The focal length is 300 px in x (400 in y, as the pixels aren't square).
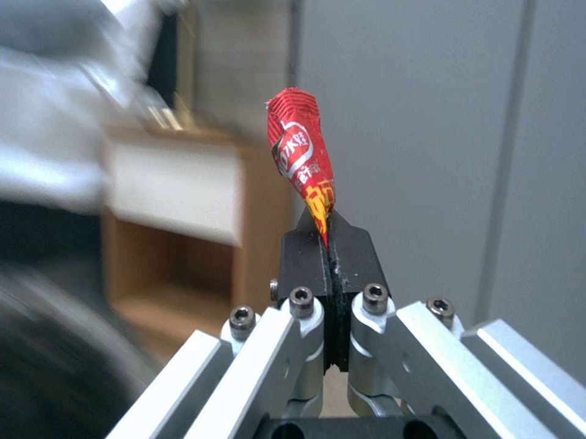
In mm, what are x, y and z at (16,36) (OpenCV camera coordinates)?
(-567, -280, 604)

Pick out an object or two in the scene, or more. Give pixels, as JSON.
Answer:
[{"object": "red snack wrapper", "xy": [303, 160]}]

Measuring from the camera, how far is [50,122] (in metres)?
0.62

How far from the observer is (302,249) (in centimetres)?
12.0

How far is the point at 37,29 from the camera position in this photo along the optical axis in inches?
24.42

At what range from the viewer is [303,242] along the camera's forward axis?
123mm

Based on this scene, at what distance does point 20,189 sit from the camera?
580 millimetres

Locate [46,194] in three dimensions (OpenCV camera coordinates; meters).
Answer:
(-0.518, -0.038, 0.617)

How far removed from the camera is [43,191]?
2.004 feet

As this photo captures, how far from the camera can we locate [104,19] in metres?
0.70

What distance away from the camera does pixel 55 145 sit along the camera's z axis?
0.63 m
